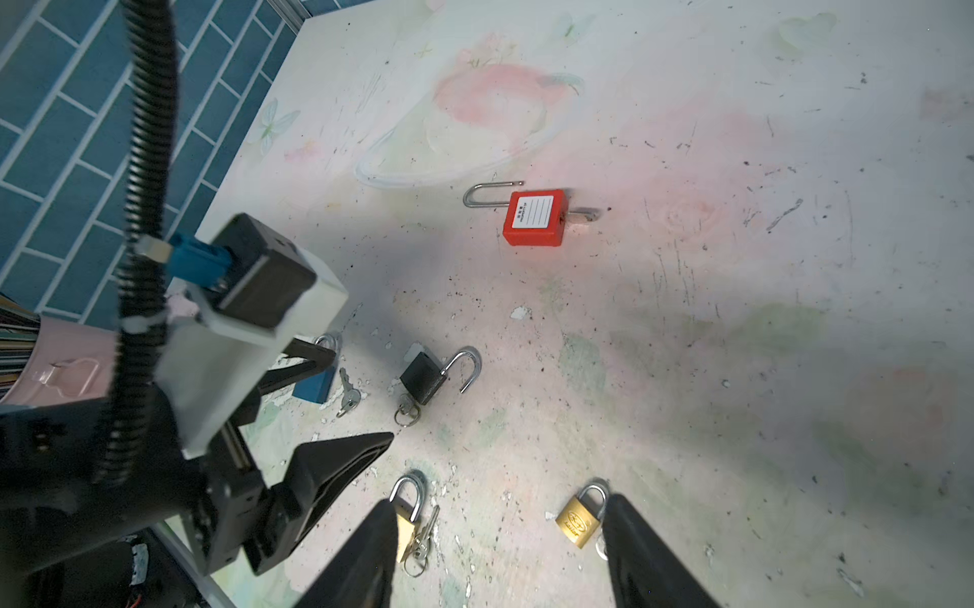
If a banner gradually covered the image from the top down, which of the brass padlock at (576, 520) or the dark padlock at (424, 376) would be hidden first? the dark padlock
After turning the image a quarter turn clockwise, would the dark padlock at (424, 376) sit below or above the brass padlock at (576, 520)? above
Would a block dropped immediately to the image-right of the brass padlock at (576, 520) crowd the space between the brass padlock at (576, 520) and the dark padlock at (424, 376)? no
